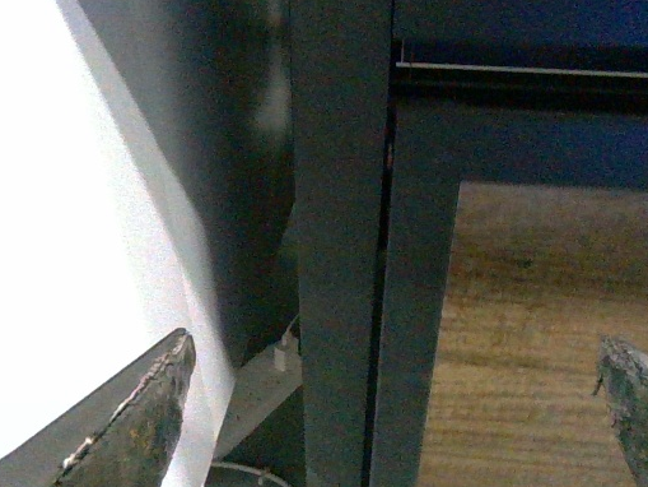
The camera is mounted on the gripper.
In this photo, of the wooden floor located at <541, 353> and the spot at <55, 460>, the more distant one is the wooden floor located at <541, 353>.
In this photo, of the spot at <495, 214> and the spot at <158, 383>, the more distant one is the spot at <495, 214>.
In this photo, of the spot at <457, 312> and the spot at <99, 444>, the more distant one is the spot at <457, 312>.
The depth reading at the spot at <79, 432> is 7.1 cm.
